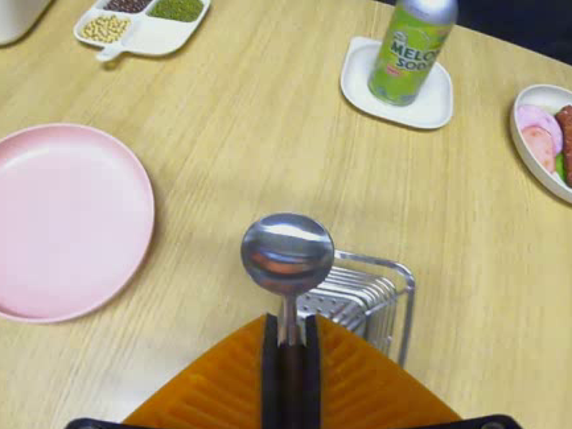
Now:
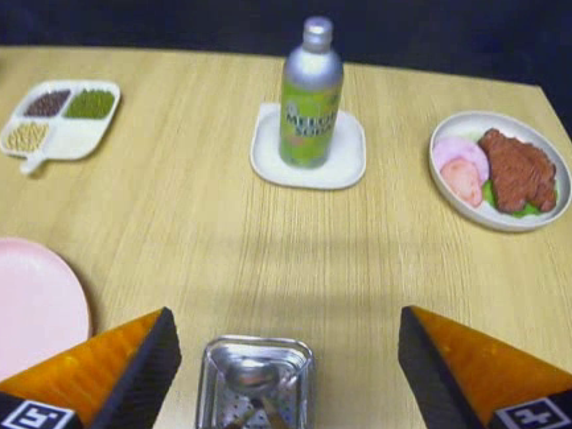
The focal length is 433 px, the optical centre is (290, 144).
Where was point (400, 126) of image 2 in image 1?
[483, 85]
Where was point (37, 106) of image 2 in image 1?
[119, 2]
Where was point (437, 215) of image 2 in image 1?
[512, 175]
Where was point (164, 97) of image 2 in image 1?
[253, 14]
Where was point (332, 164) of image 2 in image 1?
[419, 105]
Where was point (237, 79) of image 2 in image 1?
[328, 11]
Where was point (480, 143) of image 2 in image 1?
[557, 116]
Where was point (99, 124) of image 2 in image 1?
[185, 27]
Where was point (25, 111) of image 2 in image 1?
[106, 5]
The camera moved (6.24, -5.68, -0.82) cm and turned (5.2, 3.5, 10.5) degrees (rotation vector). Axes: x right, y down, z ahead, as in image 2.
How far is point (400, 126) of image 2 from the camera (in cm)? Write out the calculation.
Same point in image 1: (483, 85)
Lens distortion: too large to triangulate
Estimated depth ≈ 57.5 cm
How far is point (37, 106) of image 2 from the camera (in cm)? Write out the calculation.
Same point in image 1: (119, 2)
Lens distortion: too large to triangulate
Estimated depth ≈ 53.8 cm
